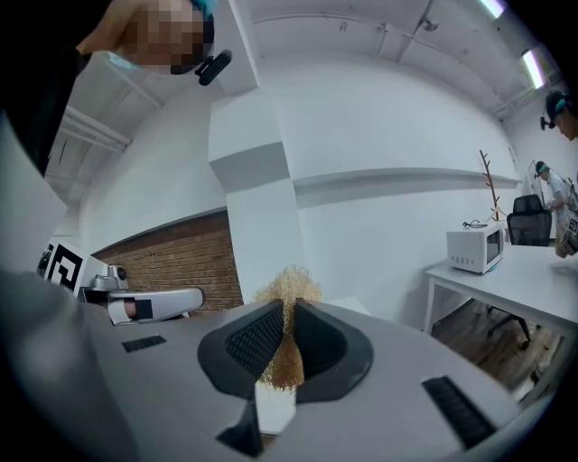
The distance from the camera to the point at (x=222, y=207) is 0.797 metres.
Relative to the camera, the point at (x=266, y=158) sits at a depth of 0.616 metres.
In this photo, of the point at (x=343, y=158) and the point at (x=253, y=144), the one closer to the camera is the point at (x=253, y=144).
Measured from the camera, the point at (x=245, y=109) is 0.588 metres away.
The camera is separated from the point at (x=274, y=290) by 0.106 metres.
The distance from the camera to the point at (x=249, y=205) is 0.722 metres.
